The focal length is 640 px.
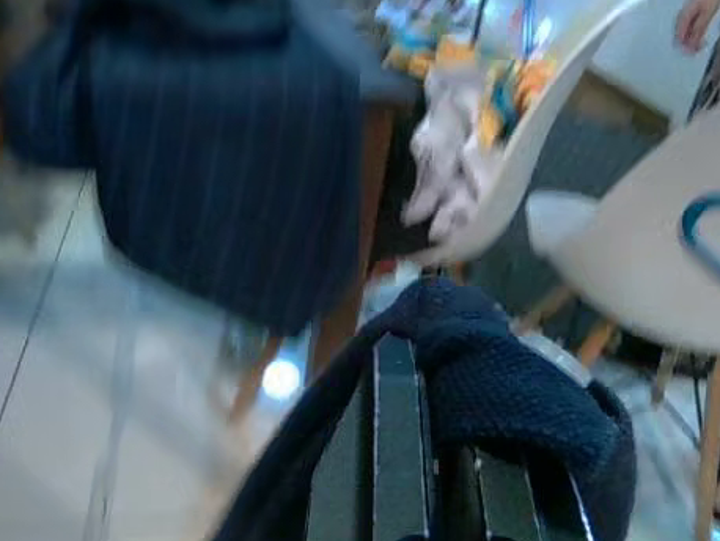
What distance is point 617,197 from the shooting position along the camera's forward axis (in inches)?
29.55

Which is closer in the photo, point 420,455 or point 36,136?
point 420,455

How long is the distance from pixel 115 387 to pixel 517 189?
788 millimetres

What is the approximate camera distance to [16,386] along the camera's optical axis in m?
1.129

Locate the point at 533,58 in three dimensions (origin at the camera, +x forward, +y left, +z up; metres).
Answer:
(0.843, -0.233, 0.284)

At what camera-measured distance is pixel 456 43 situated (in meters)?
0.902

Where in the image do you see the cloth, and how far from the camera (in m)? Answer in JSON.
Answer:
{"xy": [506, 387], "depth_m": 0.083}

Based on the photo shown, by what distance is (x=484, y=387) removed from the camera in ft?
0.276

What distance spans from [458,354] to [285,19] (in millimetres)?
556

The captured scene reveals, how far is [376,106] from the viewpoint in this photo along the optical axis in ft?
1.774

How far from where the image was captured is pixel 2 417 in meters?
1.074

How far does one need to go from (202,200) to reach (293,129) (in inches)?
3.80

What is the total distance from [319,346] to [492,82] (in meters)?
0.402

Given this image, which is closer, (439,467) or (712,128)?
(439,467)

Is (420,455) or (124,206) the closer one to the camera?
(420,455)

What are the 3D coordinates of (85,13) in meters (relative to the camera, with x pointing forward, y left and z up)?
(0.478, 0.204, 0.191)

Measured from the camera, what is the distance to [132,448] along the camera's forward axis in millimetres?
1065

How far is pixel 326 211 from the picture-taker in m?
0.572
